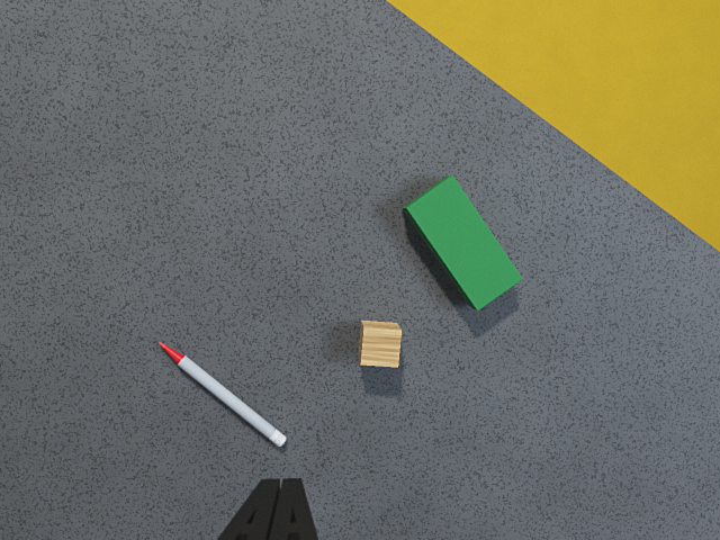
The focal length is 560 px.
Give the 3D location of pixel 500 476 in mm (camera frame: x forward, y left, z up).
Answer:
(403, -100, -148)

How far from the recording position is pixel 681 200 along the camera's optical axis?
1366 mm

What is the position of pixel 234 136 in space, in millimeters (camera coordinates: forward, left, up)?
(367, 83, 88)

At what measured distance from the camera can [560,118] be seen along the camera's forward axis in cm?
132.8

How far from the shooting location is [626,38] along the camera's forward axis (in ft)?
4.326

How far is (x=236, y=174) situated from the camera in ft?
1.213

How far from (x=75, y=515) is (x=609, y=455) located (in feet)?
1.251

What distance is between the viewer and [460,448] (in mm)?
399

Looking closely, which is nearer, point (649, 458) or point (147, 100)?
point (147, 100)

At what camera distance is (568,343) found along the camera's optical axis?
0.396 metres

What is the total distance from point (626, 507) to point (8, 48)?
1.734 ft

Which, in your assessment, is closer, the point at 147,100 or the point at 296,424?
the point at 147,100

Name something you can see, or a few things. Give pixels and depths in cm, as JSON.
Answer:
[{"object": "cube", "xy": [379, 343], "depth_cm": 36.2}, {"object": "block", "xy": [462, 243], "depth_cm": 36.2}, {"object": "pen", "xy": [226, 396], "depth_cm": 37.6}]

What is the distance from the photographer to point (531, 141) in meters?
0.380

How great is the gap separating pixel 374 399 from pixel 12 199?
27.7cm

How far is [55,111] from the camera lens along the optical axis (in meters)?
0.359

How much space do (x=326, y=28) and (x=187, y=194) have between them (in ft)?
0.467

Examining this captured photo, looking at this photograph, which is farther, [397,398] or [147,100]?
[397,398]
